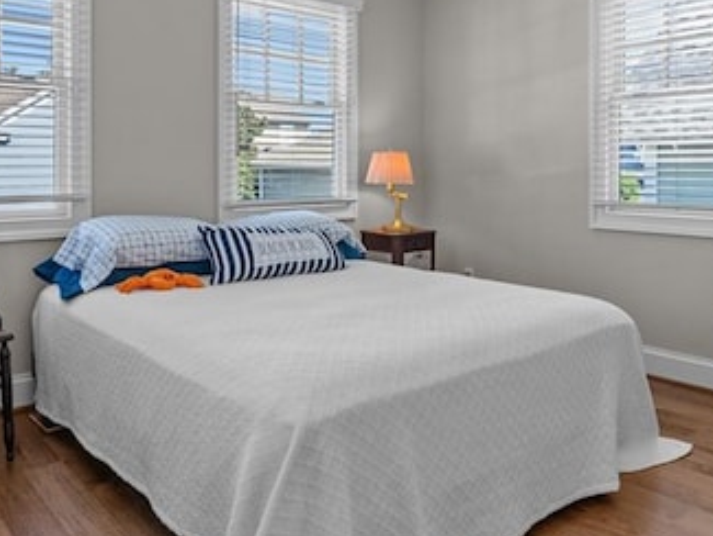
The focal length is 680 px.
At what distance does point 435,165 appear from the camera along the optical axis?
16.3 feet

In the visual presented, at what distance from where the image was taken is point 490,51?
14.7 ft

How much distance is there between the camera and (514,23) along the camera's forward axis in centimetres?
431

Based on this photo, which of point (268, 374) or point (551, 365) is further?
point (551, 365)

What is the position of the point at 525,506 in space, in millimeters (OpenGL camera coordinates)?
(528, -732, -2218)

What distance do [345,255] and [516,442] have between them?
1773 millimetres

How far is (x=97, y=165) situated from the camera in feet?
11.3

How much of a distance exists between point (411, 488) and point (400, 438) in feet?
0.44

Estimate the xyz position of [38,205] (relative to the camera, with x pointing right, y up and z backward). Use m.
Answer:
(-1.56, 0.31, -3.32)

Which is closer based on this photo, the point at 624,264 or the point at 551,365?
the point at 551,365

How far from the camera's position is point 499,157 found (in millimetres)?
4509

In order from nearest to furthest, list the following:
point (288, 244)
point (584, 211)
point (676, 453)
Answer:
point (676, 453) < point (288, 244) < point (584, 211)

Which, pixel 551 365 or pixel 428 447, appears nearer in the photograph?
pixel 428 447

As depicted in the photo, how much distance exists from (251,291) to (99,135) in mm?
1277

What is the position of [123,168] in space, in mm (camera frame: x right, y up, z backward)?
(-1225, 534, -3550)

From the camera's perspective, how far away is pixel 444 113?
191 inches

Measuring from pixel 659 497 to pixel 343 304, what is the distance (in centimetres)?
131

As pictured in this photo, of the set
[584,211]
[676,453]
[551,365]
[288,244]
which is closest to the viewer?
[551,365]

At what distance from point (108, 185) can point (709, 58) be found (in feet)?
10.5

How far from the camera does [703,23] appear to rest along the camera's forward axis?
3454 mm

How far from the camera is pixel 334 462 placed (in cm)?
169

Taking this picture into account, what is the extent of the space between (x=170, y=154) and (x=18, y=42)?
92 centimetres

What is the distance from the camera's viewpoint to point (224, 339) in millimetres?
2148
